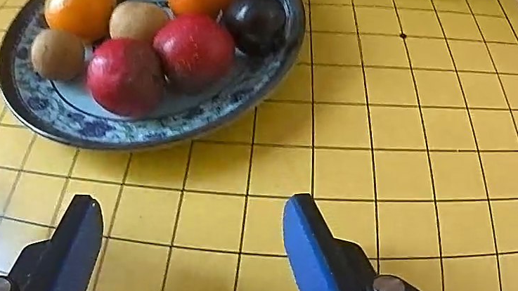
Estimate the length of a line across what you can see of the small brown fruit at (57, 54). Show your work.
True size ≈ 2.3 cm
Endpoints: (57, 29), (57, 80)
Size in pixels = 80 - 29 = 51 px
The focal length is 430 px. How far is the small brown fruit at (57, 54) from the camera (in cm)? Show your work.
Distance from the camera = focal length * true size / size in pixels = 430 * 2.3 / 51 = 19.4 cm
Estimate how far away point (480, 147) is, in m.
0.152
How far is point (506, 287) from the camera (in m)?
0.113
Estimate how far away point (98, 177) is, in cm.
16.7
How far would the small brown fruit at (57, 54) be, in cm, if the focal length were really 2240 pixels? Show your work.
Distance from the camera = focal length * true size / size in pixels = 2240 * 2.3 / 51 = 101.0 cm
